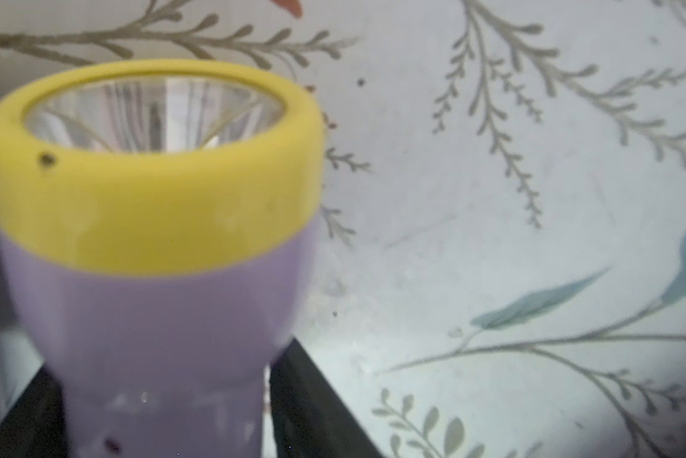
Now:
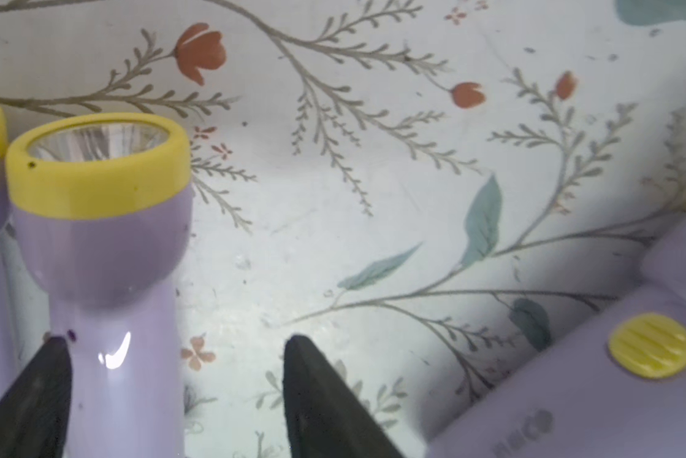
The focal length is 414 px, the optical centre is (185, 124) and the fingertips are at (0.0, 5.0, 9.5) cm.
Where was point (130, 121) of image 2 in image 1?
[204, 74]
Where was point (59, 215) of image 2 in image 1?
[88, 266]
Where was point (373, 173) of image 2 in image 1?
[553, 164]
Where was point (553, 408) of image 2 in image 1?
out of view
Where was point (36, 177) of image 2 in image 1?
[51, 184]
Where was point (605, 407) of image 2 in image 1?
out of view
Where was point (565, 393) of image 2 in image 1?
out of view
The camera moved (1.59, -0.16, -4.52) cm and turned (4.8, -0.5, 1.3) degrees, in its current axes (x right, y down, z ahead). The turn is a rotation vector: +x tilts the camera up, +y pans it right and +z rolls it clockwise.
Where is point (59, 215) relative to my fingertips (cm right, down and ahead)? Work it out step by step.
Match in image 1: (88, 266)
Lens distortion: small
Corrected for the turn = (88, 266) rotated by (-4.8, 0.5, -1.3) degrees = (92, 308)
Disparity in y = 308 - 215 = 93 px
Pixels from centre = 308 - 124 = 184 px
Depth = (focal length * move down - pixels from centre * move ahead) / disparity = (414 * (-0.16) - 184 * (-4.52)) / 93 = (-66.24 - (-831.68)) / 93 = 765.44 / 93 = 8.2 cm
Right of the camera = (x - centre x) * depth / focal length = (59 - 185) * 8.2 / 414 = -2.5 cm
Down from the camera = (y - centre y) * depth / focal length = (215 - 124) * 8.2 / 414 = 1.8 cm
From the fingertips = (right, down, depth) - fingertips = (-2.5, 1.8, 8.2) - (0.0, 5.0, 9.5) = (-2.5, -3.2, -1.3) cm
Would the fingertips close on that exact spot? no
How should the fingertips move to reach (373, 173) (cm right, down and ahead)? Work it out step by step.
Match in image 1: (553, 164)
Lens distortion: small
Corrected for the turn = (553, 164) rotated by (-4.8, 0.5, -1.3) degrees = (565, 191)
Disparity in x = 565 - 373 = 192 px
Pixels from centre = 565 - 185 = 380 px
Depth = (focal length * move right - pixels from centre * move ahead) / disparity = (414 * 1.59 - 380 * (-4.52)) / 192 = (658.26 - (-1717.6)) / 192 = 2375.86 / 192 = 12.4 cm
Right of the camera = (x - centre x) * depth / focal length = (373 - 185) * 12.4 / 414 = 5.6 cm
Down from the camera = (y - centre y) * depth / focal length = (173 - 124) * 12.4 / 414 = 1.5 cm
From the fingertips = (right, down, depth) - fingertips = (5.6, 1.5, 12.4) - (0.0, 5.0, 9.5) = (5.6, -3.5, 2.9) cm
Would the fingertips close on that exact spot? no
